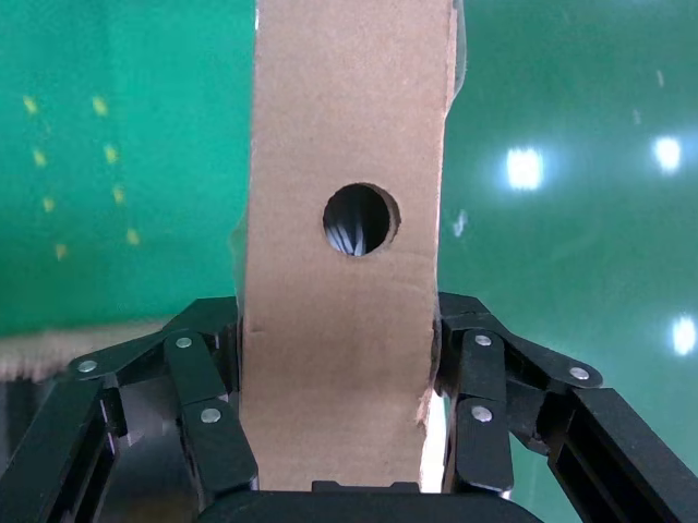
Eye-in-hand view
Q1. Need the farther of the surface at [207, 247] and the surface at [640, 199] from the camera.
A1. surface at [640, 199]

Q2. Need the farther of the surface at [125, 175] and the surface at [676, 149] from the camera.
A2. surface at [676, 149]

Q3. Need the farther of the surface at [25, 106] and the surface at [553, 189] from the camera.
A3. surface at [553, 189]

